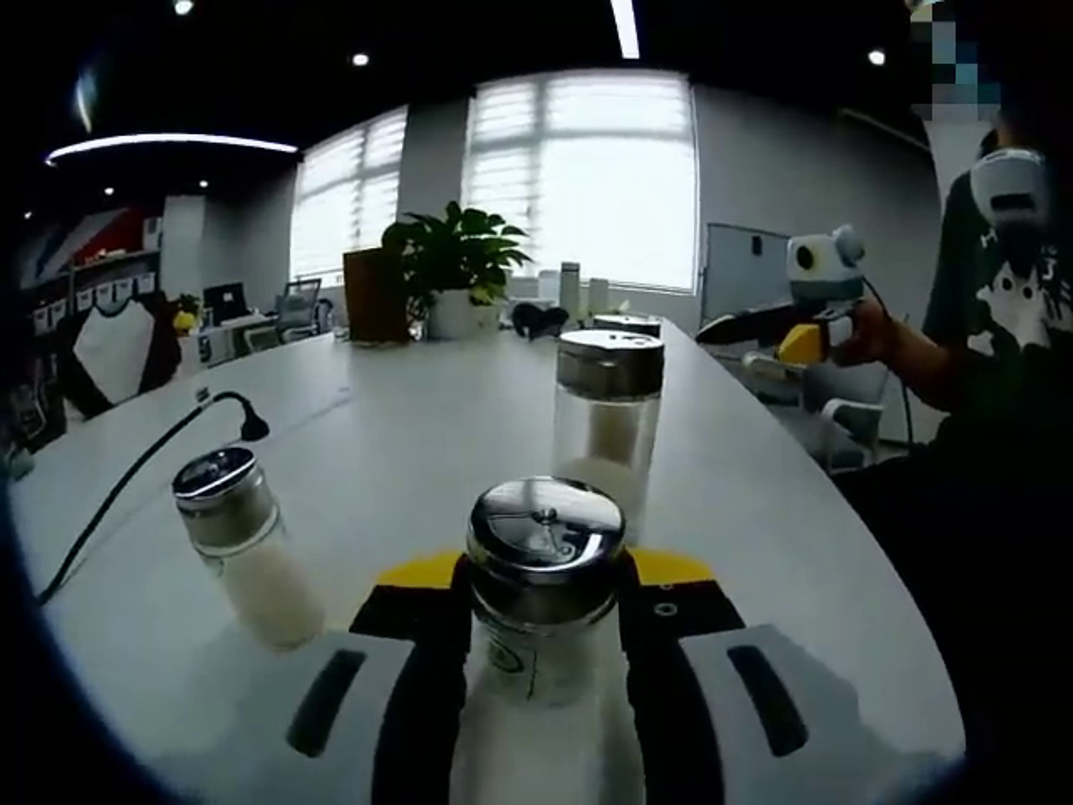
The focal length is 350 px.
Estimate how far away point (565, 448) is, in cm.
17.4
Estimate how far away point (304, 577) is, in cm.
11.6
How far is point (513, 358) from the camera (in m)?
0.680
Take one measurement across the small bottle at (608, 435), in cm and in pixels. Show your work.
Physical size ~ 4.9 cm
Edges: (555, 432), (654, 439)
Apparent size = sqrt((654 - 555)**2 + (439 - 432)**2) = 99 px
